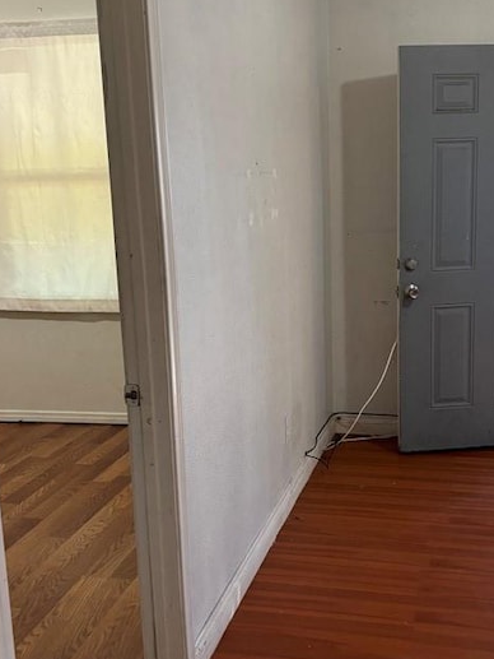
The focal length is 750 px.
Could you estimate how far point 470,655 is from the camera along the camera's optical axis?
224 centimetres

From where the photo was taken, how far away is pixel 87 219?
4275 mm

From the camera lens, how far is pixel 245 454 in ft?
8.69

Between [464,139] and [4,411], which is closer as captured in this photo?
[464,139]

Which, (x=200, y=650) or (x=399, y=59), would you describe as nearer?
(x=200, y=650)

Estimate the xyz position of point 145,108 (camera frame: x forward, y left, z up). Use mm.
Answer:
(1842, 243, 533)

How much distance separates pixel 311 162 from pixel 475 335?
3.90 ft

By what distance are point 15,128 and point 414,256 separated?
2.31 meters

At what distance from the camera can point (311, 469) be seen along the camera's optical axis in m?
3.66

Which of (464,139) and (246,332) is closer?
(246,332)

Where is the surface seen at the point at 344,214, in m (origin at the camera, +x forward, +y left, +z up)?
(4.01, -0.52, 0.61)

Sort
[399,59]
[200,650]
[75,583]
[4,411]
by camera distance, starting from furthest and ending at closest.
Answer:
[4,411]
[399,59]
[75,583]
[200,650]

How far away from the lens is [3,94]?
13.9ft

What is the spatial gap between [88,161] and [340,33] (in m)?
1.52

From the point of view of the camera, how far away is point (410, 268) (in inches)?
144

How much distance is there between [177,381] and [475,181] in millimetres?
2204

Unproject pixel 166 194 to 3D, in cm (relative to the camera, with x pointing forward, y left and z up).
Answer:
(191, 20, 34)

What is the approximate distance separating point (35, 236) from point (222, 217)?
2.29 m

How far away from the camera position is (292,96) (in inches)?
126

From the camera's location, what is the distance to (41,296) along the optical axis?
4.41 m

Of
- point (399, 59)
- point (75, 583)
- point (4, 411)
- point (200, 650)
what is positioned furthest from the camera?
point (4, 411)

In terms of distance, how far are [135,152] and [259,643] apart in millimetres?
1528

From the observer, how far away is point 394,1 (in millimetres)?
3753
